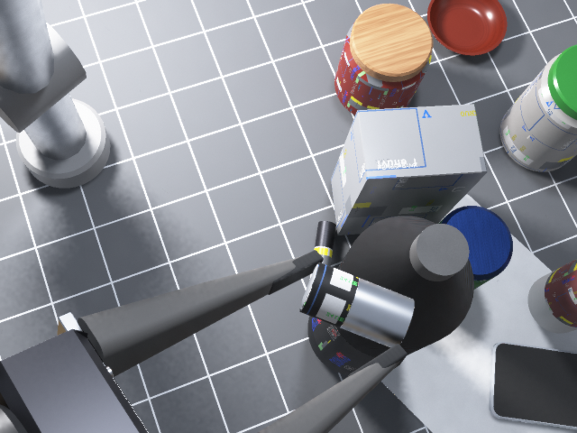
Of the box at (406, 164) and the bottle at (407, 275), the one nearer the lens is the bottle.
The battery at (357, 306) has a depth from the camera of 33.4 cm.
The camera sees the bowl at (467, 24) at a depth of 80.4 cm.
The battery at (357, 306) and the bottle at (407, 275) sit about 9.4 cm from each other.
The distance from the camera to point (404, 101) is 72.8 cm.
